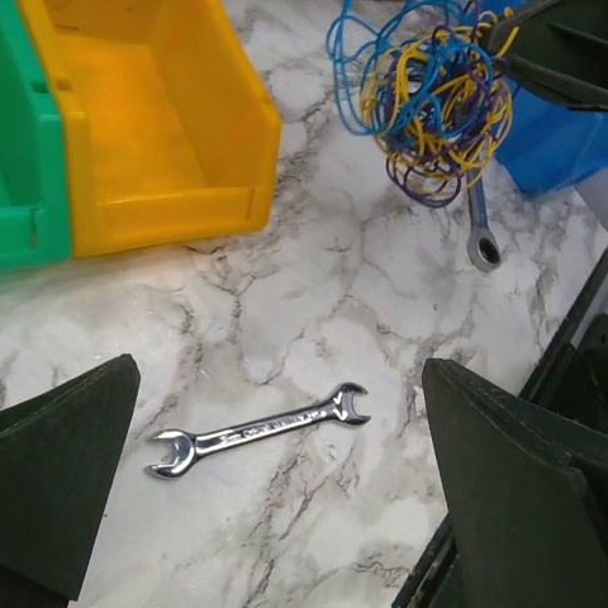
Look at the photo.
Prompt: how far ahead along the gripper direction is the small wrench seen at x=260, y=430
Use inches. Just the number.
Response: 1.9

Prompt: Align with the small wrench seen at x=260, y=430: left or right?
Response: left

